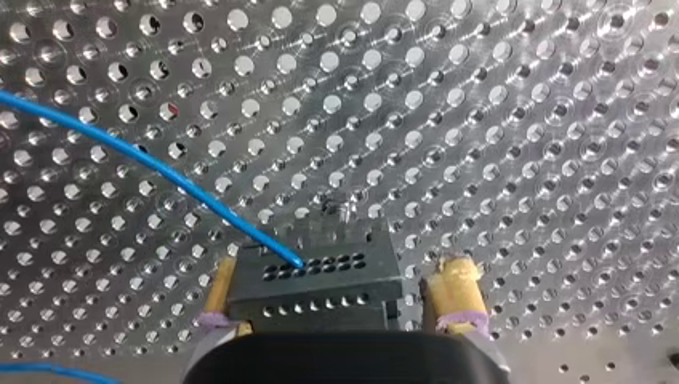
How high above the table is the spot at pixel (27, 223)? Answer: 0.000 m.
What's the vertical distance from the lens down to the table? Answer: 0.232 m.
